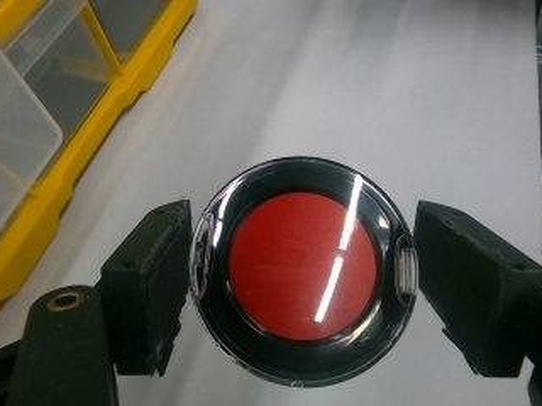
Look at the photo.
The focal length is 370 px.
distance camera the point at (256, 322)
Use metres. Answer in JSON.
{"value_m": 0.080}
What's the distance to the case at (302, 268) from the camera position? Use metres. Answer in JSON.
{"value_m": 0.082}
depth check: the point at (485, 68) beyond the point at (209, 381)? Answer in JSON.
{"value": true}
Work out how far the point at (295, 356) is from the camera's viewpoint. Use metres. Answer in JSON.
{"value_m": 0.078}
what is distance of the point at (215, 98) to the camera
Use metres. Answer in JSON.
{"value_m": 0.322}
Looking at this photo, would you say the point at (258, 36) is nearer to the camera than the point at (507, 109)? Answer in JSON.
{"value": false}
